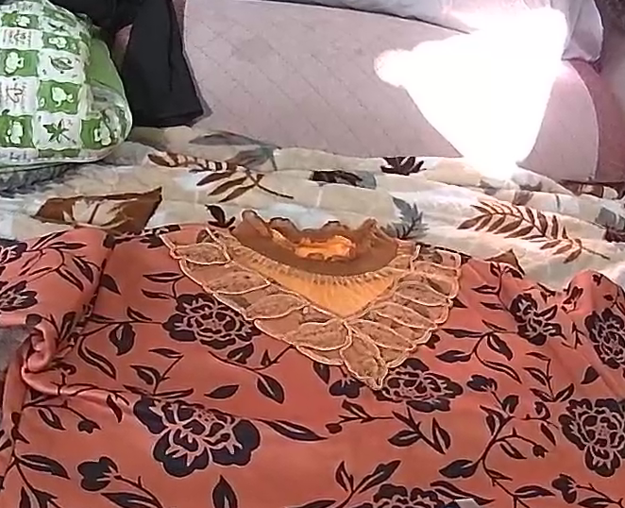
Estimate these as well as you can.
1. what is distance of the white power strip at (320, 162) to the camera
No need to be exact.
not in the image
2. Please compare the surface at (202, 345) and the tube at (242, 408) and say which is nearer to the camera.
no tube visible
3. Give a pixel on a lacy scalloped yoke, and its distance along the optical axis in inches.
(326, 294), 21 in
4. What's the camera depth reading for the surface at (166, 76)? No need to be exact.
about 27 in
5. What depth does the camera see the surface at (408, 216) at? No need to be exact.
about 27 in
